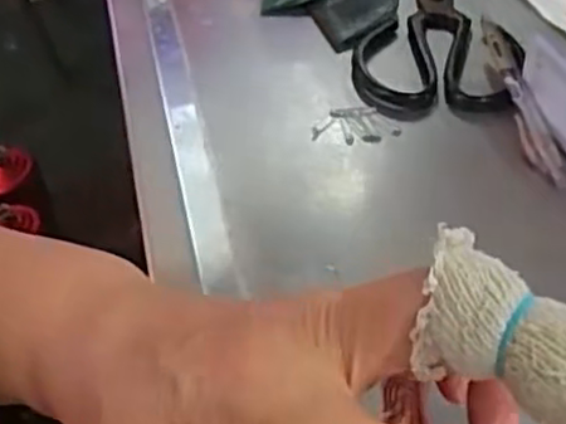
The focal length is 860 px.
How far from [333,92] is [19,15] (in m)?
1.36

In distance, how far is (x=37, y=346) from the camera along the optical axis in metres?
0.25

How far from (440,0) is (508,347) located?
1.436 feet

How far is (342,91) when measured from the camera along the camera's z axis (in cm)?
51.9

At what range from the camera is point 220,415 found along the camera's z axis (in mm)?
198

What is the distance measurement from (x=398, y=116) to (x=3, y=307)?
0.991ft

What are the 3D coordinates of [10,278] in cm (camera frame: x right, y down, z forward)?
(-8.5, 2.1, 26.8)

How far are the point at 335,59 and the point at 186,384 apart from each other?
37.3cm

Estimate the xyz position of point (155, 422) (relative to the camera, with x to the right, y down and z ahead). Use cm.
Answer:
(-3.1, 5.1, 20.7)

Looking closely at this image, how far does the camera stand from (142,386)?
211 mm

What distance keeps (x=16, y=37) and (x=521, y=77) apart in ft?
4.59

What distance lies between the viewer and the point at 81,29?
171.8 centimetres

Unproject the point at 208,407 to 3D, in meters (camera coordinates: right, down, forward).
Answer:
(-0.017, 0.045, 0.199)

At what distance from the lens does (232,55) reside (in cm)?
55.3

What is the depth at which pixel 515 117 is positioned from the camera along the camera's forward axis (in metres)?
0.49

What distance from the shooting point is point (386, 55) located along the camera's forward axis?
564mm

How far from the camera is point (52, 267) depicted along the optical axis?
27.0 centimetres
